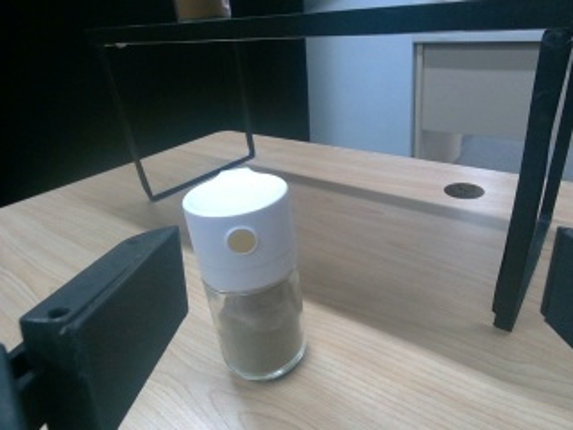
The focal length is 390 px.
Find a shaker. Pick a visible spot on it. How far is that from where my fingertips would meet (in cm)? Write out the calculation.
Where the fingertips would meet: pixel (360, 237), depth ≈ 11.2 cm
Shaker: pixel (246, 273), depth ≈ 28.1 cm
Forward = object depth − fingertip depth = 28.1 − 11.2 = 16.9 cm
Right of the fingertips ≈ -6.9 cm
Down from the fingertips ≈ 3.6 cm
Distance = √(forward² + right² + down²) = √(16.9² + (-6.9)² + 3.6²) = 18.6 cm
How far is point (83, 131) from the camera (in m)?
1.10
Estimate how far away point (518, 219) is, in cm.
31.2
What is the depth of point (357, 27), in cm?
31.2
